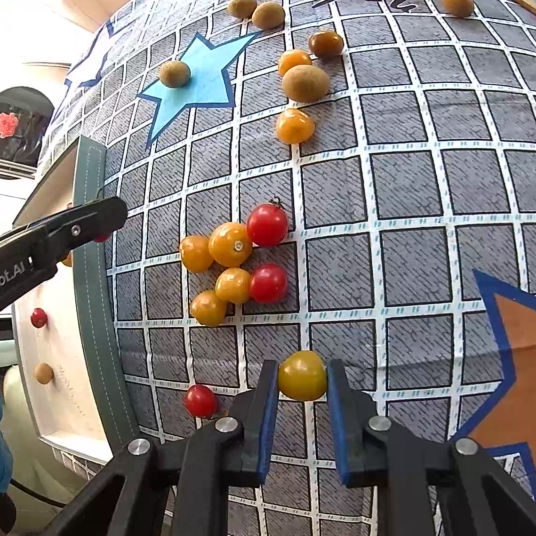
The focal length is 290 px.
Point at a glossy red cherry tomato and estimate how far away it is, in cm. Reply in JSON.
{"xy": [202, 401], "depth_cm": 15.8}
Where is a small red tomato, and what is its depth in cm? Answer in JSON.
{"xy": [269, 278], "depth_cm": 14.1}
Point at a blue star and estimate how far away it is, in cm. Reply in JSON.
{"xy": [209, 86], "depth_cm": 17.4}
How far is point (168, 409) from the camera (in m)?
0.18
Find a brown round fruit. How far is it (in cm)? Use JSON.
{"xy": [306, 82], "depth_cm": 13.1}
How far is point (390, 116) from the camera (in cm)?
13.5
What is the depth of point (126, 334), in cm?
19.3
